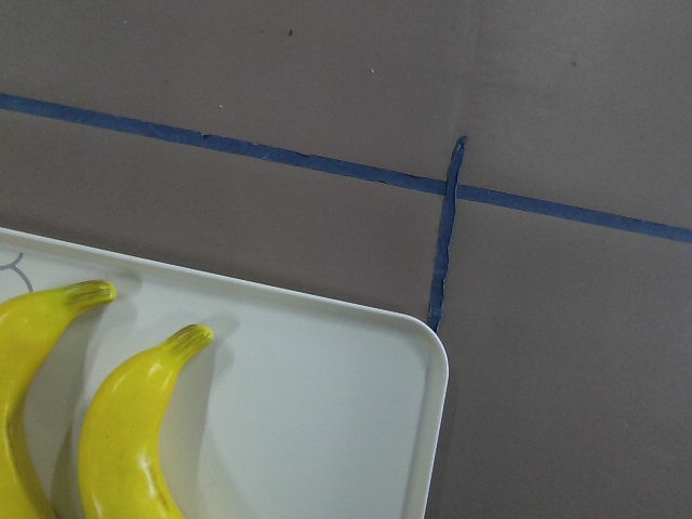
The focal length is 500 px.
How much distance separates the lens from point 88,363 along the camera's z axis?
11.73 inches

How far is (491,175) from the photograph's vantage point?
34.5 cm

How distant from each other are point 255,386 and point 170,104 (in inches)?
7.37

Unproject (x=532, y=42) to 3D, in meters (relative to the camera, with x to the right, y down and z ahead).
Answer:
(0.134, -0.159, 0.363)

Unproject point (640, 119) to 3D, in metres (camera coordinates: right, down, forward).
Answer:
(0.215, -0.104, 0.366)

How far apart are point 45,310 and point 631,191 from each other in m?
0.385

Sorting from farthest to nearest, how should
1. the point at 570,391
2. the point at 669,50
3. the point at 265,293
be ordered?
the point at 669,50 > the point at 570,391 > the point at 265,293

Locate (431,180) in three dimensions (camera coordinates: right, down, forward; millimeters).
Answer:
(57, -55, 338)

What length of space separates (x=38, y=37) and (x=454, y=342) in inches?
13.00

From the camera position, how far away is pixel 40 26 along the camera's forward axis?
12.56 inches

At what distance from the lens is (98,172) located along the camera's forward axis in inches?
12.30

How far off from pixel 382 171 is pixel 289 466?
195 mm

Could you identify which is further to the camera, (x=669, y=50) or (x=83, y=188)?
(x=669, y=50)

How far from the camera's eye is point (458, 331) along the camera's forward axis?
1.075 ft

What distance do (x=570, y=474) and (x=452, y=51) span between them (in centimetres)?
29.6

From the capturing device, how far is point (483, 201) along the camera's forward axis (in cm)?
34.1

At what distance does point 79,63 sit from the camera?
1.047ft

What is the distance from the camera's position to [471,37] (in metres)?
0.357

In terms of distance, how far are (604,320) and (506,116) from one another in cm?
15.6

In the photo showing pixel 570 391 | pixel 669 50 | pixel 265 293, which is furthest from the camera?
pixel 669 50

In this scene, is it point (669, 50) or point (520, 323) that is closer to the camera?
point (520, 323)

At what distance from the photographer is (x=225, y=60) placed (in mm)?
332
